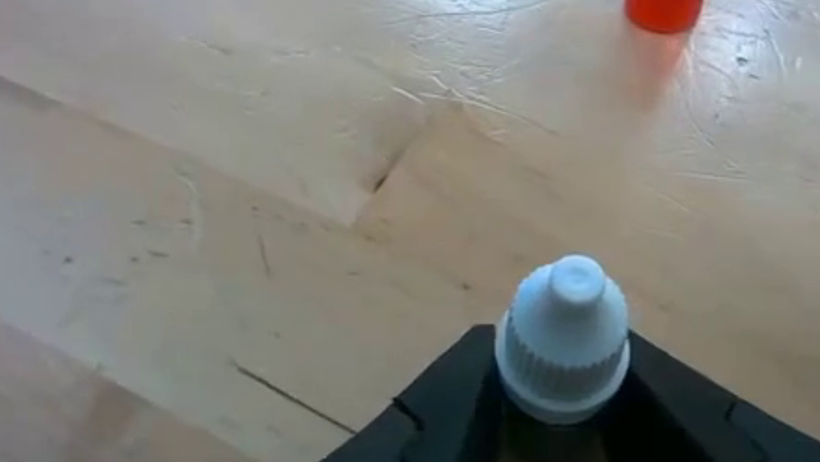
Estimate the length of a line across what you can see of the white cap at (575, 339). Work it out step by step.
Real size ~ 2.0 cm
Opposite edges: (496, 339), (627, 339)
Size in pixels = 627 - 496 = 131 px
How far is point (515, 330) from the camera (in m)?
0.088
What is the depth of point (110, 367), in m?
0.106
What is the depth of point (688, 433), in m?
0.067
